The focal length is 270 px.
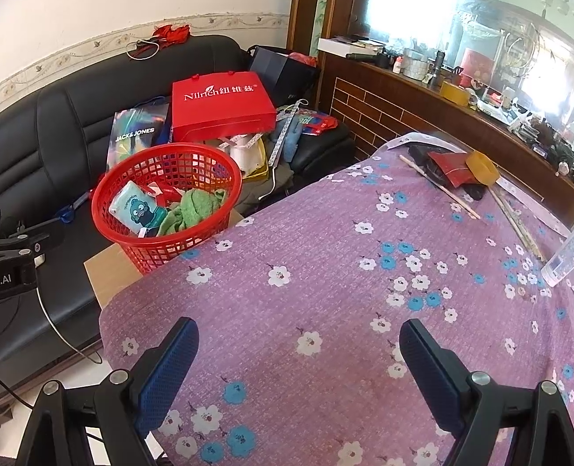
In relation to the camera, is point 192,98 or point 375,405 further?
point 192,98

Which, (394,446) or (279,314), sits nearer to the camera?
(394,446)

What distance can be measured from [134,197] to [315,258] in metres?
0.251

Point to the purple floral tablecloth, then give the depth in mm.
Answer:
(348, 293), 277 mm

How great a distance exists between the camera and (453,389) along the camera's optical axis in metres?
0.060

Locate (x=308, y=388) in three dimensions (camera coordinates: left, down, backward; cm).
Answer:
(-1.7, 13.3, -20.5)

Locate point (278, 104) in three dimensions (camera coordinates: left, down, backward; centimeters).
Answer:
(4.4, -58.4, -113.7)

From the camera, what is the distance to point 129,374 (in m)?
0.068

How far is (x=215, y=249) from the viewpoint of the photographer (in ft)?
0.980

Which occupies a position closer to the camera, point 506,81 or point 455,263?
point 455,263

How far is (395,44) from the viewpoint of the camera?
0.920 metres

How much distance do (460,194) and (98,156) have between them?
1162 millimetres

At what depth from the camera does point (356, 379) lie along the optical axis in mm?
213

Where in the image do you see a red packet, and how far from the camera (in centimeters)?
(448, 167), 41.5 centimeters

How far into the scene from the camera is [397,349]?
9.24 inches

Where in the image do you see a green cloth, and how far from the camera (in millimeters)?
[191,209], 345 millimeters

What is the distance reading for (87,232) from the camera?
73.0cm

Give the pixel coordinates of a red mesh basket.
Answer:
[167,209]

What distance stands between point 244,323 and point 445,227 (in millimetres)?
325

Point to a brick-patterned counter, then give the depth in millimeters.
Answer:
(393,116), 913 millimeters

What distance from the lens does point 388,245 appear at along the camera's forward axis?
331 millimetres

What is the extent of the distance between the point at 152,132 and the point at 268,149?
0.420 metres
